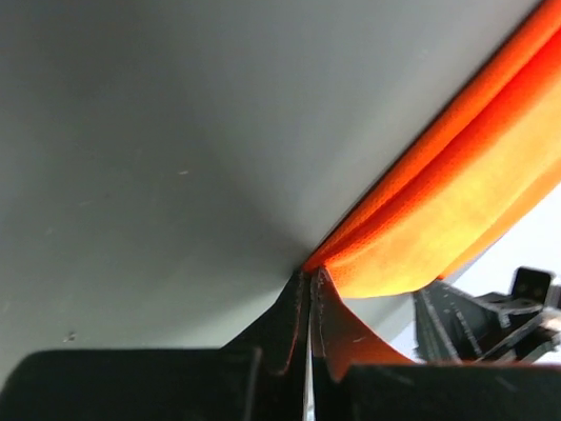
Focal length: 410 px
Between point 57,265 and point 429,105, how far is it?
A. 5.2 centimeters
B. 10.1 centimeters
B.
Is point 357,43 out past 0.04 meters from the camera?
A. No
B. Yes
B.
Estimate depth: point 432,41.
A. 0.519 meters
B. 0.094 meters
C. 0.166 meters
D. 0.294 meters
B.
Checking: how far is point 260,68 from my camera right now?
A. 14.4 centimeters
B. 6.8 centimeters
B.
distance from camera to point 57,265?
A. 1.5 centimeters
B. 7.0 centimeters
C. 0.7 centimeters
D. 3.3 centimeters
B.
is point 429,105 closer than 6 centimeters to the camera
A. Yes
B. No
B.
